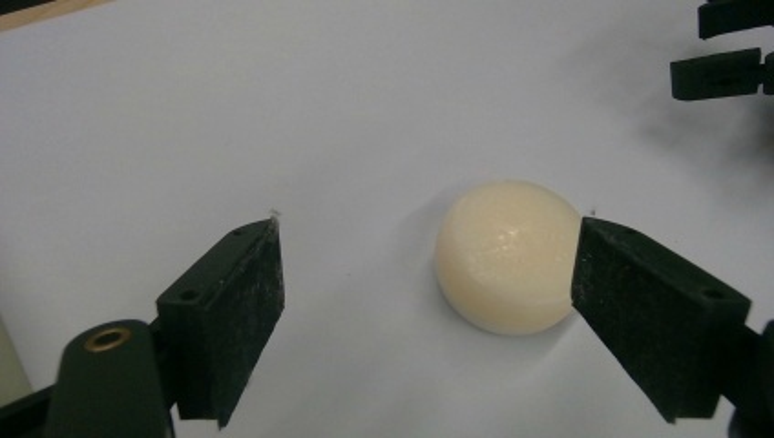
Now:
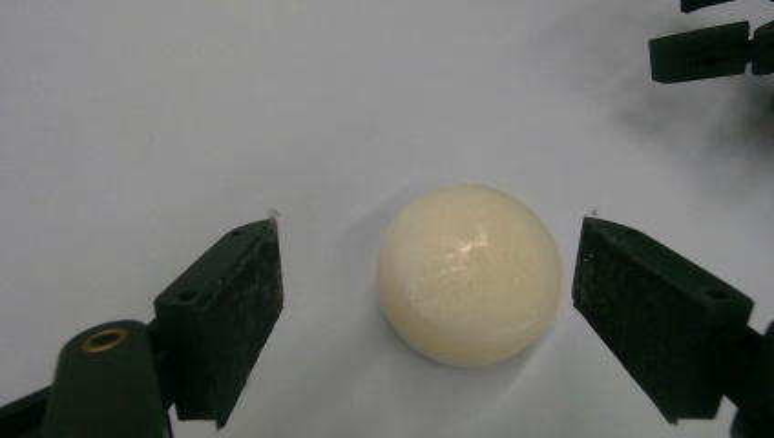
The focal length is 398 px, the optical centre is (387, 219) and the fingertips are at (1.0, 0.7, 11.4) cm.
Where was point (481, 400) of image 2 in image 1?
[522, 365]
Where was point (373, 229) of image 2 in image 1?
[428, 218]
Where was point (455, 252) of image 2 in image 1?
[506, 234]
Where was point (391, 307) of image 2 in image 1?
[449, 278]
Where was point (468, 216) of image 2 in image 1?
[515, 206]
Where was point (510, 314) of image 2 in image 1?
[553, 286]
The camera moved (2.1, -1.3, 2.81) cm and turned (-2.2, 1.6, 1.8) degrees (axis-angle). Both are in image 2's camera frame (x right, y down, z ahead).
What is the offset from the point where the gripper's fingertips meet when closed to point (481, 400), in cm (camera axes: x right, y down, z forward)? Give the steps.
Match in image 1: (522, 365)
Lens distortion: small
With the camera's turn undone = (522, 365) rotated by (2.2, -1.6, -1.8) degrees = (512, 343)
Disparity in y = 343 − 400 = -57 px
Pixels from centre = 343 − 219 = 124 px
Depth = (focal length × move down − pixels from centre × move ahead) / disparity = (398 × (-1.3) − 124 × 2.81) / (-57) = (-517.4 − 348.44) / (-57) = -865.84 / (-57) = 15.2 cm
Right of the camera = (x − centre x) × depth / focal length = (481 − 387) × 15.2 / 398 = 3.6 cm
Down from the camera = (y − centre y) × depth / focal length = (400 − 219) × 15.2 / 398 = 6.9 cm
From the fingertips = (right, down, depth) − fingertips = (3.6, 6.9, 15.2) − (1.0, 0.7, 11.4) = (2.6, 6.2, 3.8) cm
If I closed now, would that point be between the fingertips? no
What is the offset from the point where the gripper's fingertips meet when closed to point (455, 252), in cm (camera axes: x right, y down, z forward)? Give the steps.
Match in image 1: (506, 234)
Lens distortion: small
With the camera's turn undone = (506, 234) rotated by (2.2, -1.6, -1.8) degrees = (494, 215)
Disparity in x = 494 − 455 = 39 px
Pixels from centre = 494 − 387 = 107 px
Depth = (focal length × move right − pixels from centre × move ahead) / disparity = (398 × 2.1 − 107 × 2.81) / 39 = (835.8 − 300.67) / 39 = 535.13 / 39 = 13.7 cm
Right of the camera = (x − centre x) × depth / focal length = (455 − 387) × 13.7 / 398 = 2.3 cm
Down from the camera = (y − centre y) × depth / focal length = (252 − 219) × 13.7 / 398 = 1.1 cm
From the fingertips = (right, down, depth) − fingertips = (2.3, 1.1, 13.7) − (1.0, 0.7, 11.4) = (1.3, 0.4, 2.3) cm
If I closed now, would that point be between the fingertips? no
